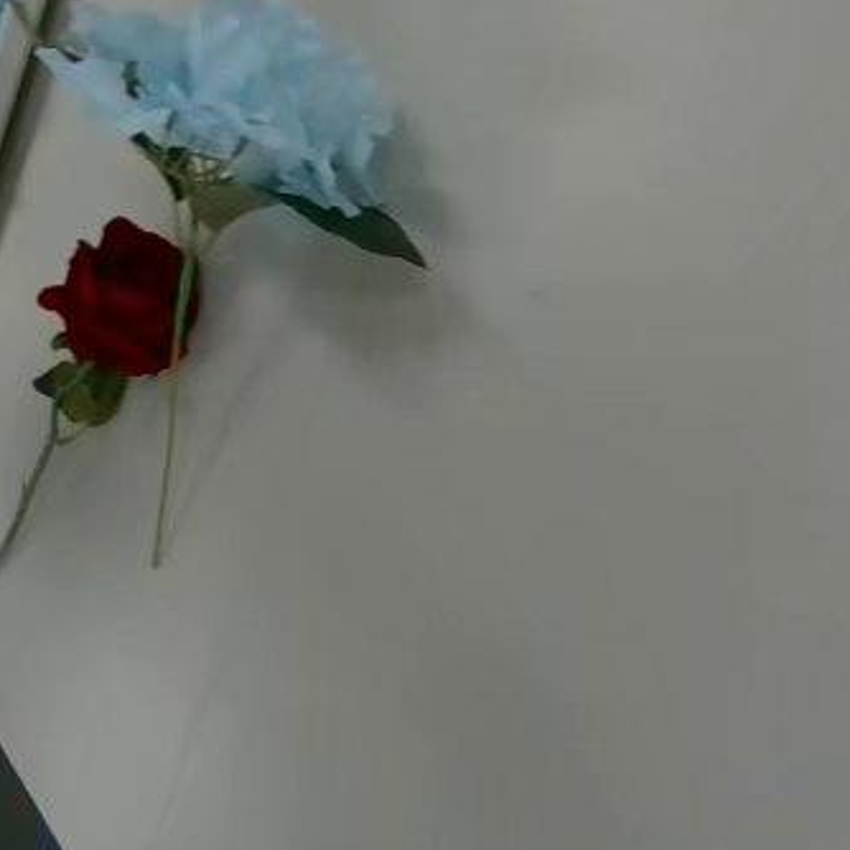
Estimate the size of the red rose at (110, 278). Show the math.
True size ≈ 7.7 cm
Opposite edges: (101, 364), (117, 220)
Size in pixels = √((117 - 101)² + (364 - 220)²) = 145 px
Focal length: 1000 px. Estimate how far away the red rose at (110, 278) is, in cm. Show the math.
Depth = focal length · true size / size in pixels = 1000 · 7.7 / 145 = 53.1 cm
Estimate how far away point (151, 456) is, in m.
0.559
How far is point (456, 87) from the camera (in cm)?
42.8
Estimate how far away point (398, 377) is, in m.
0.427
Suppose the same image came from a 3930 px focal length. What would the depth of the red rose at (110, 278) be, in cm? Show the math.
Depth = focal length · true size / size in pixels = 3930 · 7.7 / 145 = 208.7 cm
